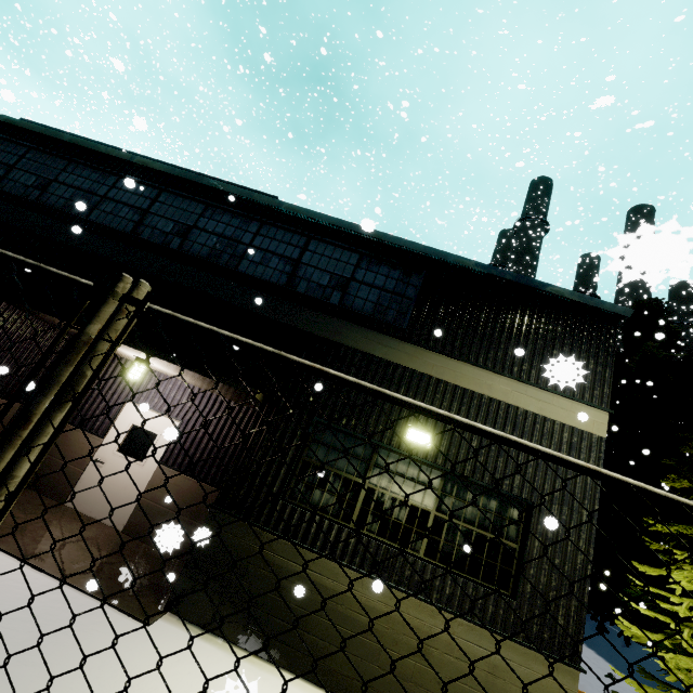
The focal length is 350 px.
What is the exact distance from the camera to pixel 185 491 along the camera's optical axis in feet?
25.2

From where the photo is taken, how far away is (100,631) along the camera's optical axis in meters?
4.29

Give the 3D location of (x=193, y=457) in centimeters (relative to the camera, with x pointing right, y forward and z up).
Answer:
(-351, 795, -254)

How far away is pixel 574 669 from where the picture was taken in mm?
5004

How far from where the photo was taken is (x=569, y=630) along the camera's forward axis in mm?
5168

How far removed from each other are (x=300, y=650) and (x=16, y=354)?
28.0ft

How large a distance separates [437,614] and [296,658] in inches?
85.9

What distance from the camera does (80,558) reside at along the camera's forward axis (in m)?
5.73

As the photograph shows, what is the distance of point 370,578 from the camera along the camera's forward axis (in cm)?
536

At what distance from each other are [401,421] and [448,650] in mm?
3352

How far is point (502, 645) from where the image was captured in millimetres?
5102

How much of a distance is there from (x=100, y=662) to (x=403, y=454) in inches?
184

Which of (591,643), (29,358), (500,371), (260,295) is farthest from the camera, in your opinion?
(591,643)

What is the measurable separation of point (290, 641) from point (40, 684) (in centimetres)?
300

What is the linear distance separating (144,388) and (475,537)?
7.93 metres

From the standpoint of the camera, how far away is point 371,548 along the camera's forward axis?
5547 mm

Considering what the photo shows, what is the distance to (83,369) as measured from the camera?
1.28 m

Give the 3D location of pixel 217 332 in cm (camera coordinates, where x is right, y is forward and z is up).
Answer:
(-49, 132, 5)

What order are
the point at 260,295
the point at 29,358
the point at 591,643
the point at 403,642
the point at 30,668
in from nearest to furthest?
1. the point at 30,668
2. the point at 403,642
3. the point at 260,295
4. the point at 29,358
5. the point at 591,643

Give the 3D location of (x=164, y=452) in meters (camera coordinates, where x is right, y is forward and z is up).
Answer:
(-4.18, 7.94, -2.42)

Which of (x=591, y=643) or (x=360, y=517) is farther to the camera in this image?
(x=591, y=643)

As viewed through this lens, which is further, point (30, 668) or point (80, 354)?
point (30, 668)

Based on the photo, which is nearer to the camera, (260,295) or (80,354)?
(80,354)
